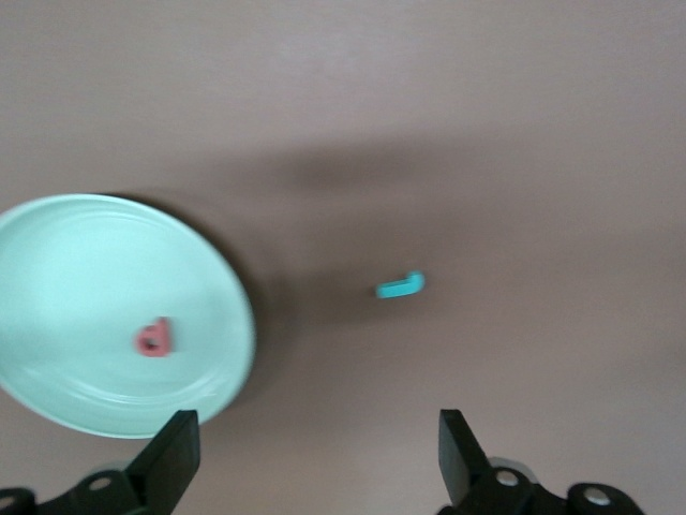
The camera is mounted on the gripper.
The green plate at column 64, row 247 won't move. To reach it, does the red letter at column 154, row 340 go up or down in the image?
=> up
Does the red letter at column 154, row 340 measure over 5.8 centimetres across? Answer yes or no.
=> no
Assuming the camera doesn't move, which way should the red letter at column 154, row 340 be pushed sideways so it sits in the horizontal centre of the image?
=> right
